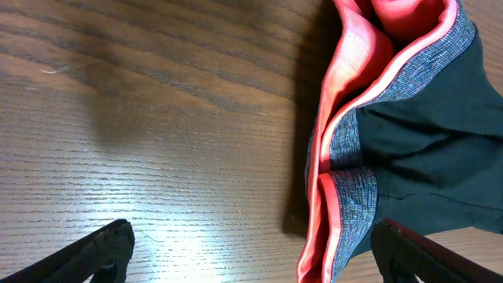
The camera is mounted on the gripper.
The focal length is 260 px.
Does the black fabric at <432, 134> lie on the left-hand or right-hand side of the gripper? Right
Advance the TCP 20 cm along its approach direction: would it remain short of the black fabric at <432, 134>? No
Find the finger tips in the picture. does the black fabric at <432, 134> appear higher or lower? Higher
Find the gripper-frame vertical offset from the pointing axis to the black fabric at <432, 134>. 2.7 cm down
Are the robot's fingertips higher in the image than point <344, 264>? Yes
